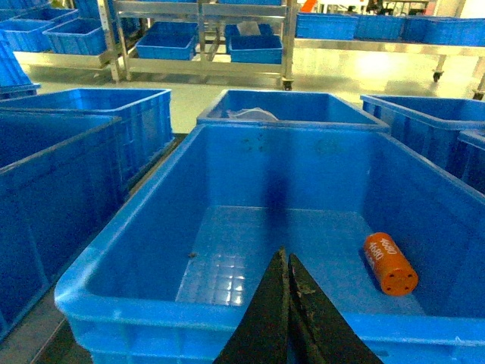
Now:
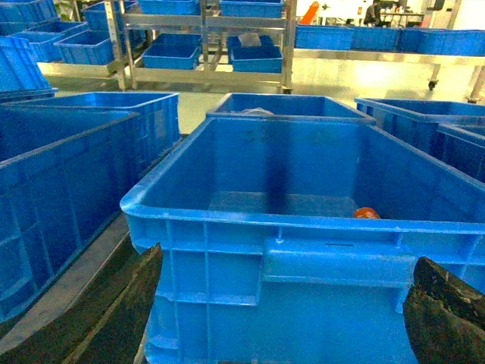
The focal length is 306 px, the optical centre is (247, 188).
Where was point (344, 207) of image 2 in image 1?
[353, 225]
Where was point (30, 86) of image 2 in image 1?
[8, 82]
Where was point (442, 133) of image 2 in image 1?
[464, 142]
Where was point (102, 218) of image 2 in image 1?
[76, 245]
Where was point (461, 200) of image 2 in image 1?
out of view
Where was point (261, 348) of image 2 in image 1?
out of view
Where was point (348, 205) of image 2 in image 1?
[358, 223]
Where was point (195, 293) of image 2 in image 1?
out of view
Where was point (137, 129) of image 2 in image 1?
[120, 135]
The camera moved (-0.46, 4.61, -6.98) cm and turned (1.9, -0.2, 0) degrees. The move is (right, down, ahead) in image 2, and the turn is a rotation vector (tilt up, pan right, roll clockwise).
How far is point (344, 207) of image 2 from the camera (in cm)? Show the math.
In image 1: (353, 225)
Lens distortion: small
Corrected for the turn = (353, 225) rotated by (-1.9, 0.2, 0) degrees = (355, 235)
Parallax in y = 235 − 207 = 28 px
Pixels from centre = 235 − 188 = 47 px
Depth = (focal length × move down − pixels from centre × move ahead) ÷ parallax = (306 × 4.61 − 47 × (-6.98)) ÷ 28 = (1410.66 − (-328.06)) ÷ 28 = 1738.72 ÷ 28 = 62.1 cm
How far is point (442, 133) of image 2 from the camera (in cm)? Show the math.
In image 1: (464, 142)
Lens distortion: small
Corrected for the turn = (464, 142) rotated by (-1.9, 0.2, 0) degrees = (465, 152)
Parallax in x = 465 − 442 = 23 px
Pixels from centre = 465 − 247 = 218 px
Depth = (focal length × move right − pixels from centre × move ahead) ÷ parallax = (306 × (-0.46) − 218 × (-6.98)) ÷ 23 = (-140.76 − (-1521.64)) ÷ 23 = 1380.88 ÷ 23 = 60.0 cm
